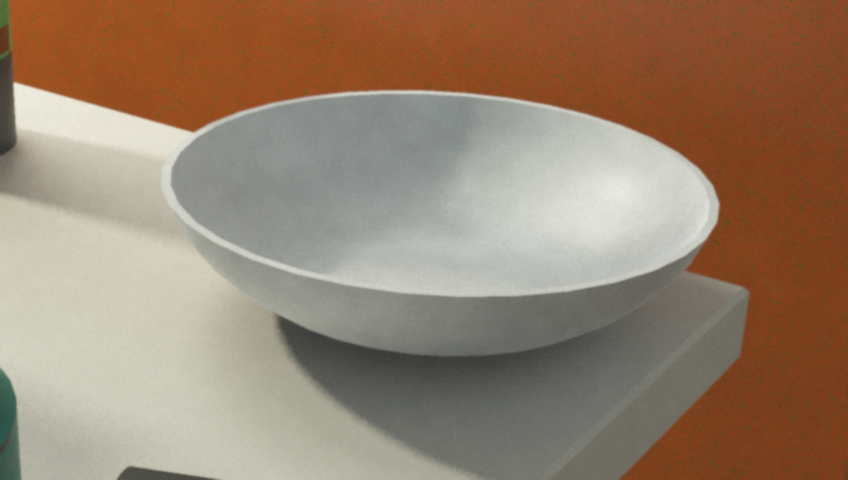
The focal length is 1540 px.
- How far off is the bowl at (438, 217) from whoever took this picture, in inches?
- 22.6 inches
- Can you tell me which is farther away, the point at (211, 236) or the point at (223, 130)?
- The point at (223, 130)
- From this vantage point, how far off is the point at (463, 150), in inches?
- 23.2 inches
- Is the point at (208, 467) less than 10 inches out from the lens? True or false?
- False
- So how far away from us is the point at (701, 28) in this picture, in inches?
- 27.4 inches
